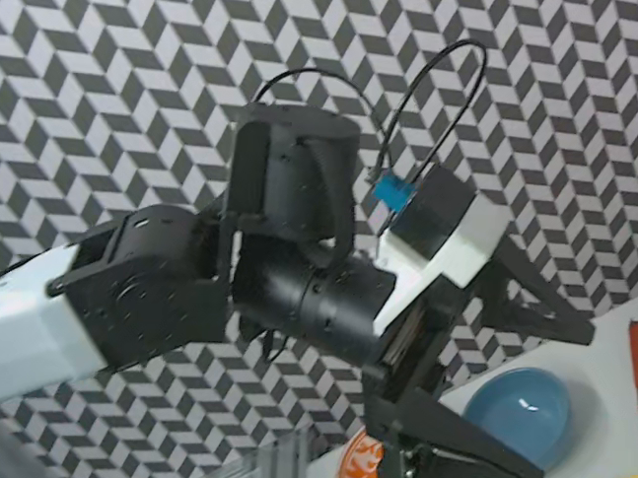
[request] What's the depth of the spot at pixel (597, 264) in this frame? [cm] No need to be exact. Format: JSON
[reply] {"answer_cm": 74}
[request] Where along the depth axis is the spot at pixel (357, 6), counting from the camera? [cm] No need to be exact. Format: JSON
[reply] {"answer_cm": 61}
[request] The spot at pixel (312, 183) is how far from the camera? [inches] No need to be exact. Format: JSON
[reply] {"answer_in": 14}
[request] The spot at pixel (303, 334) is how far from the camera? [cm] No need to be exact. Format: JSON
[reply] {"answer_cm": 38}
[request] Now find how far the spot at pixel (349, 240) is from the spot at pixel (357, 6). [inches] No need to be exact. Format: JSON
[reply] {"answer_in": 12}
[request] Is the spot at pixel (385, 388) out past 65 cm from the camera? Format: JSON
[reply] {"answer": false}
